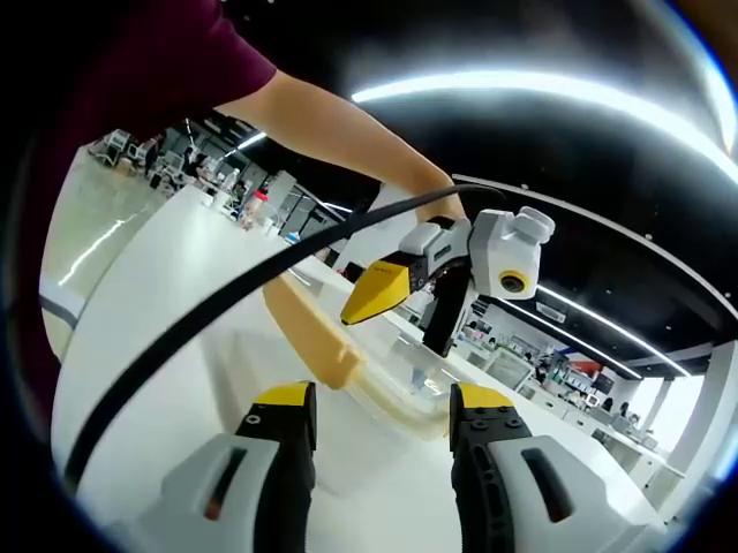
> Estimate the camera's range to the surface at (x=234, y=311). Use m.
I'd estimate 0.231 meters.
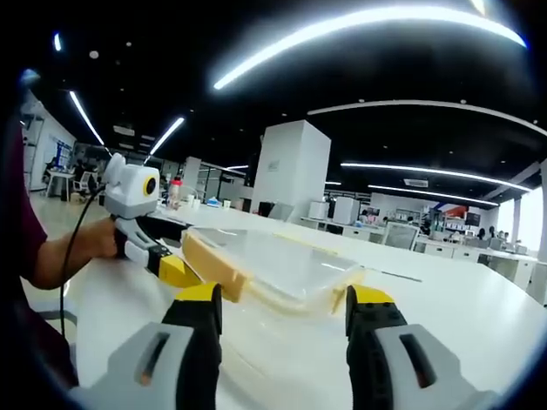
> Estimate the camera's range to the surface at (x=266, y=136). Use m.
I'd estimate 3.623 meters.
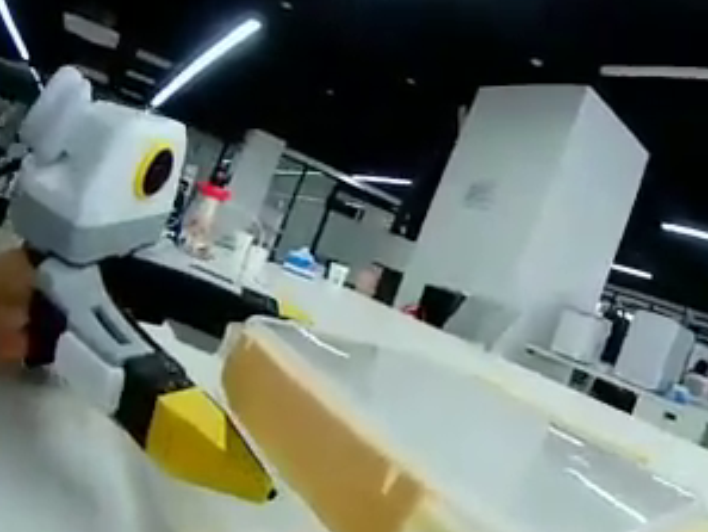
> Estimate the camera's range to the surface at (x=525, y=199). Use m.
I'd estimate 3.011 meters.
